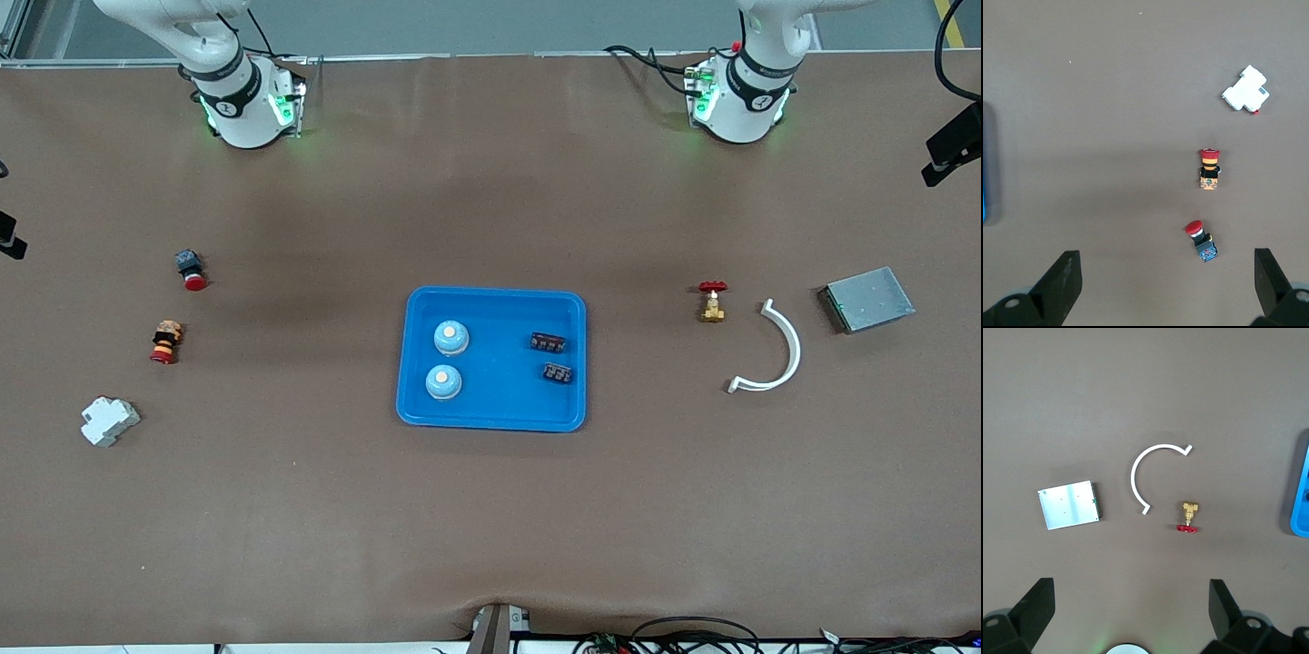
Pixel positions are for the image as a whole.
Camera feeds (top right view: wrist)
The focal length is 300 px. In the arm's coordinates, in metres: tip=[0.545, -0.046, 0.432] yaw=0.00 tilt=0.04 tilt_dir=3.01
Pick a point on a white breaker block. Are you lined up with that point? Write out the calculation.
White breaker block: at (1245, 90)
Going straight down, the gripper lands at: (1189, 152)
Gap right in the image ≈ 0.105 m
Gap up in the image ≈ 0.119 m
Image right, in the arm's axes = (cos(yaw), sin(yaw)) = (cos(0.00), sin(0.00)) = (1.000, 0.000)
Image up, in the arm's axes = (-sin(yaw), cos(yaw)) = (0.000, 1.000)
Move = gap right · image right + gap up · image up = 0.105 · (1.000, 0.000) + 0.119 · (0.000, 1.000) = (0.105, 0.119) m
Goal = tip + move = (0.545, -0.046) + (0.105, 0.119) = (0.650, 0.073) m
Length of the move = √(0.105² + 0.119²) = 0.159 m
Lined up (within 0.02 m)? 0.159 ≥ 0.02, so no
